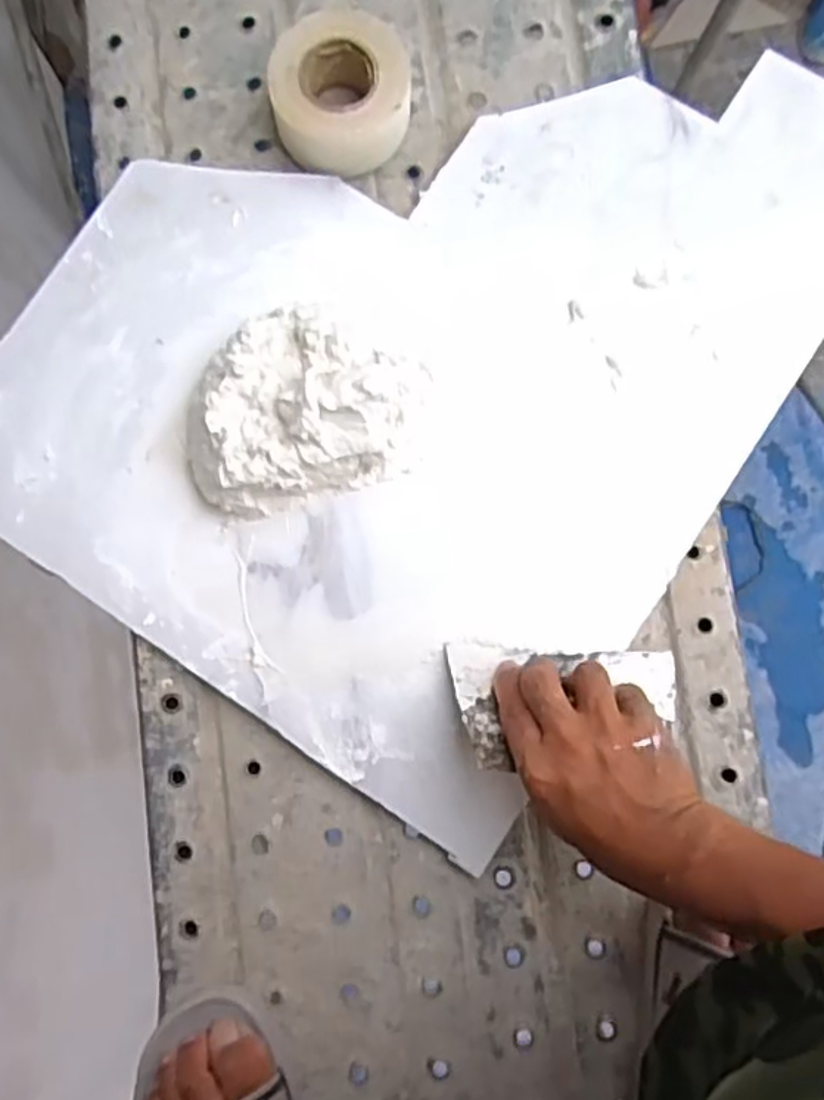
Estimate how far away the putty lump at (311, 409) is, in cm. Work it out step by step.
Edge pixels: (189, 407), (431, 406)
Physical size ≈ 16.6 cm
Apparent size = √((431 - 189)² + (407 - 406)²) = 242 px
Focal length ≈ 830 px
Depth = focal length · physical size / apparent size = 830 · 16.6 / 242 = 56.9 cm
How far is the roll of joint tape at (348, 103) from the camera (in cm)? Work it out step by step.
Edge pixels: (338, 8), (338, 176)
Physical size ≈ 12.4 cm
Apparent size = 176 - 8 = 168 px
Depth = focal length · physical size / apparent size = 830 · 12.4 / 168 = 61.3 cm
